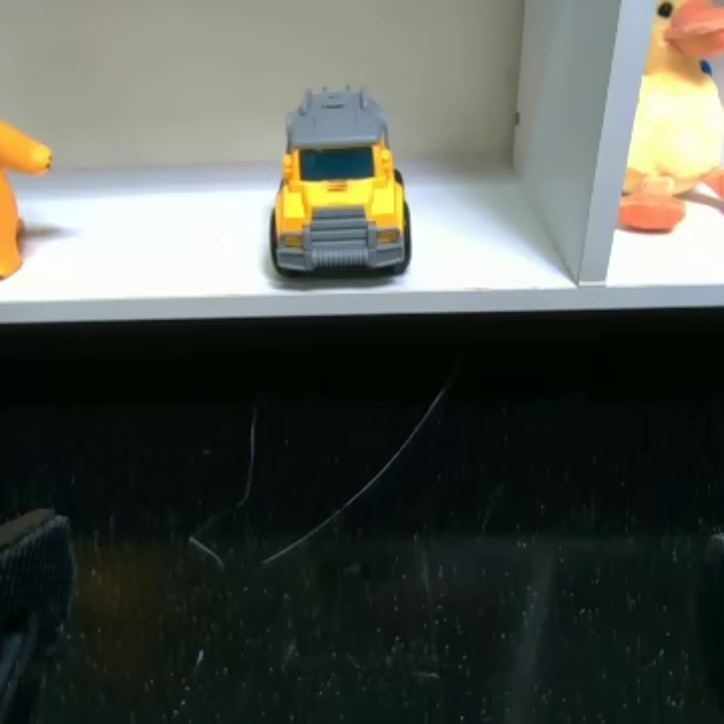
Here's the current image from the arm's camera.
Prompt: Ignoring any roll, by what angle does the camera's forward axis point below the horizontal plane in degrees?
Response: 35 deg

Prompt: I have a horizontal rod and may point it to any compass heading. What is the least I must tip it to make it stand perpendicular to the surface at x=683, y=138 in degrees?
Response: 20 deg

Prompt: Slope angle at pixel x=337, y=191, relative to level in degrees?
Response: 28 deg

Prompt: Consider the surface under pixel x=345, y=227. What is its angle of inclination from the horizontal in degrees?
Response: 81 deg

